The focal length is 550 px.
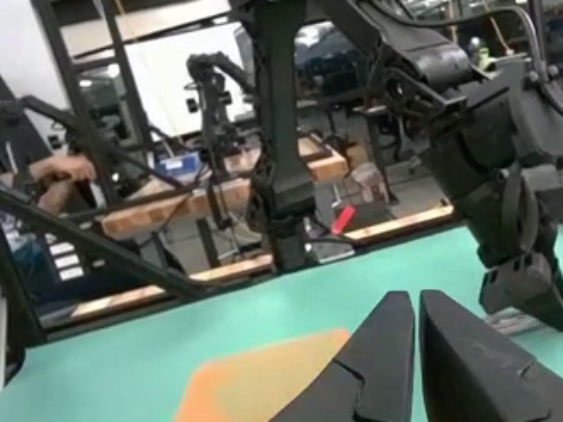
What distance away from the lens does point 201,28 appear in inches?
162.46

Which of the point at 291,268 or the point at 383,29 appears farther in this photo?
the point at 291,268

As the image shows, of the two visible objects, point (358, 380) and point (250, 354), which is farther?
point (250, 354)

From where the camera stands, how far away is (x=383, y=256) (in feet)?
2.360

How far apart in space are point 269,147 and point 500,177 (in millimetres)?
337

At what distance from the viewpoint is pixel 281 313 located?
0.642 meters

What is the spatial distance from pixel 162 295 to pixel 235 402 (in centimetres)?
39.3

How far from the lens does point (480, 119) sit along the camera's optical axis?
40.9 cm

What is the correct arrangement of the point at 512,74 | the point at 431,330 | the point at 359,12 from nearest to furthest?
the point at 431,330, the point at 512,74, the point at 359,12

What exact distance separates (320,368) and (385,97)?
22.5 cm

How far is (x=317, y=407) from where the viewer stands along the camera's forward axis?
62 mm

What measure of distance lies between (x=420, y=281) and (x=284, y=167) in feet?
0.746

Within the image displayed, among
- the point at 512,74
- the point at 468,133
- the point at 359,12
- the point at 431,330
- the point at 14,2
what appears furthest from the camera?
the point at 14,2

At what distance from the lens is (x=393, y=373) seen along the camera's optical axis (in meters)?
0.069

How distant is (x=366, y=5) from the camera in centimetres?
48.2

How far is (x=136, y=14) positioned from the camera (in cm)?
405.6

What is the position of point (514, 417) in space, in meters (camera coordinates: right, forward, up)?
(0.026, 0.057, -0.023)

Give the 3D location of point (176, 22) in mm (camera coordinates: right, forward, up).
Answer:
(-720, 4104, 1333)

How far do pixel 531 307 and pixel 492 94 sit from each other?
180 millimetres

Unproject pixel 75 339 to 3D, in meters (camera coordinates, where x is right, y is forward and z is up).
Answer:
(-0.259, 0.754, -0.166)

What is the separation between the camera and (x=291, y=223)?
743 mm

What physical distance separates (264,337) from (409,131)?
27.5 centimetres

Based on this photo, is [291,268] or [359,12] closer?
[359,12]
